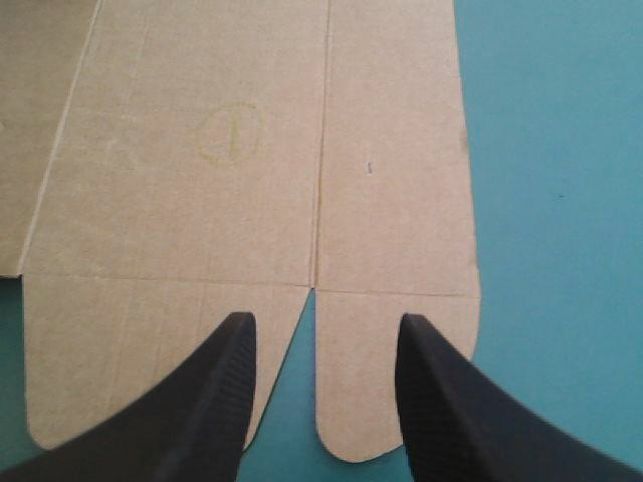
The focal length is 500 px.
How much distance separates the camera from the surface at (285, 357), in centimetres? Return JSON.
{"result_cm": 29.1}
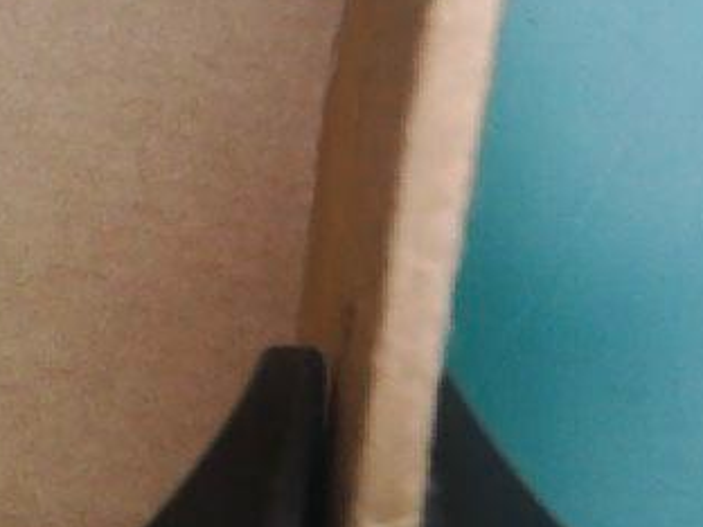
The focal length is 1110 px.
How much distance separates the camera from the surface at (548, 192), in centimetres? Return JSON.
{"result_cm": 17.6}
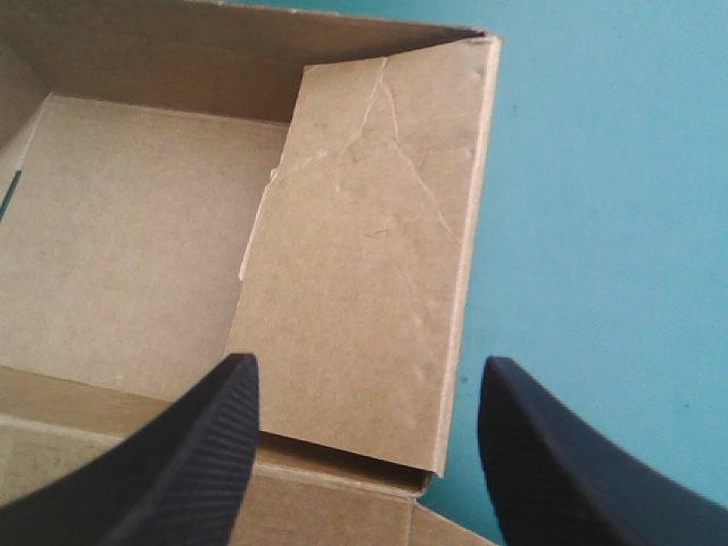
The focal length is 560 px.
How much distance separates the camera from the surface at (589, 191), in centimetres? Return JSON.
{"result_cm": 32.7}
